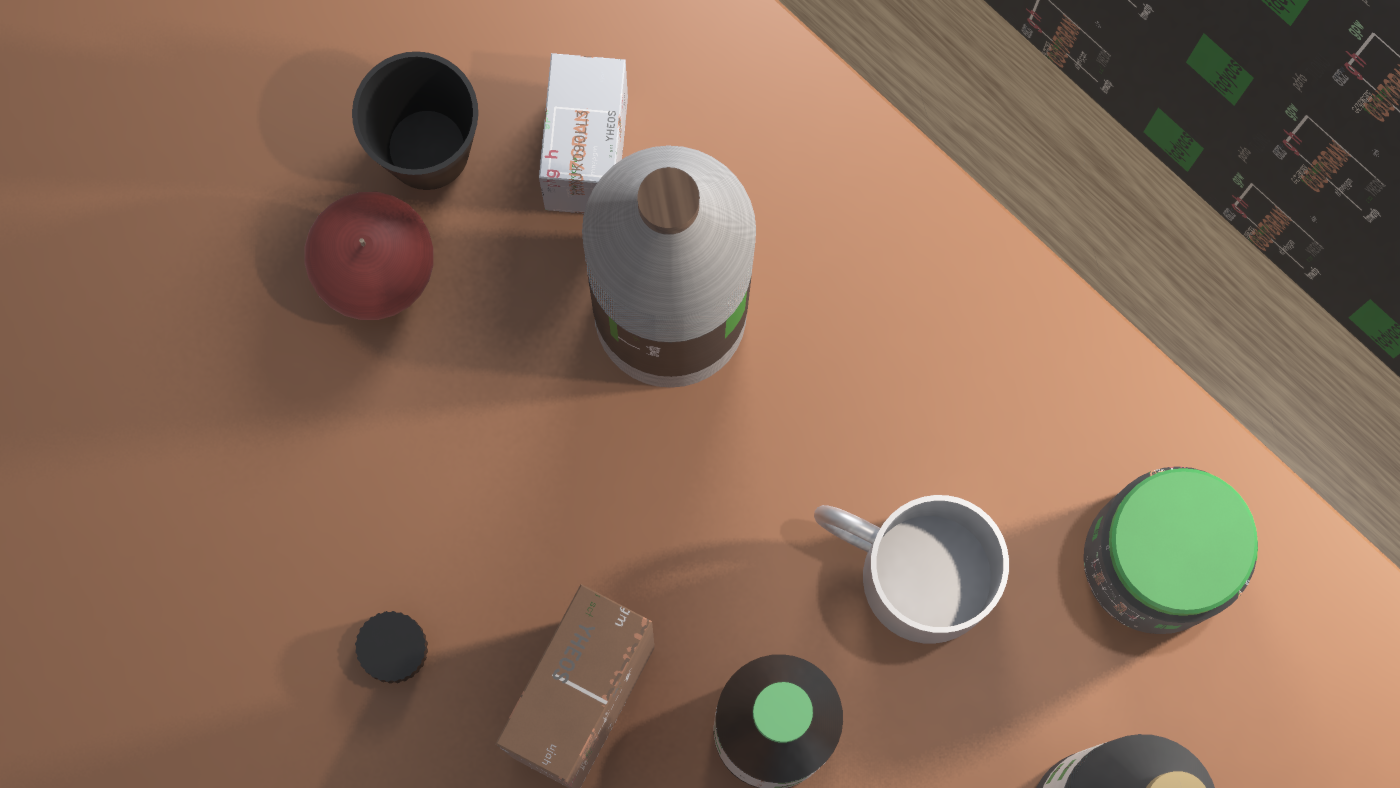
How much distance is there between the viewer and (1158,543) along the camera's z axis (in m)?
1.738

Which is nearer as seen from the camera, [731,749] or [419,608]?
[731,749]

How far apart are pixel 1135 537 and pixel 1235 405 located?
105.5cm

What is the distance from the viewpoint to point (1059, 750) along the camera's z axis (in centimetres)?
182.3

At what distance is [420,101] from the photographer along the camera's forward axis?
1.858 meters

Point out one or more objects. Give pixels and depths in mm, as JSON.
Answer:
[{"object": "cup", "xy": [417, 118], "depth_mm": 1872}]

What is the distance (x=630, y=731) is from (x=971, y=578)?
21.2 cm

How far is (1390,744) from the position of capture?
5.987ft

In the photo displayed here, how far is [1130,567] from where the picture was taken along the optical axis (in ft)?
5.695

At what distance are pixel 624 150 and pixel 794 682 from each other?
36.9 centimetres

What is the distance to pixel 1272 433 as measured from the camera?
2.763 m

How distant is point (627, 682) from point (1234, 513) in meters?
0.340

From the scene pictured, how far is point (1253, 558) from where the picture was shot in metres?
1.738

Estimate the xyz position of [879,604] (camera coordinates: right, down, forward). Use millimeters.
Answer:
(99, 116, 1780)

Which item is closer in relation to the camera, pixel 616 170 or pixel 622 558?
pixel 616 170

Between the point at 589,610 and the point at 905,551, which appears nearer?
the point at 589,610

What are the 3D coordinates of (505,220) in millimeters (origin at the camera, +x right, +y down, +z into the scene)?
(-113, -100, 1868)

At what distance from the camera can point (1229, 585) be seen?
1.735 meters
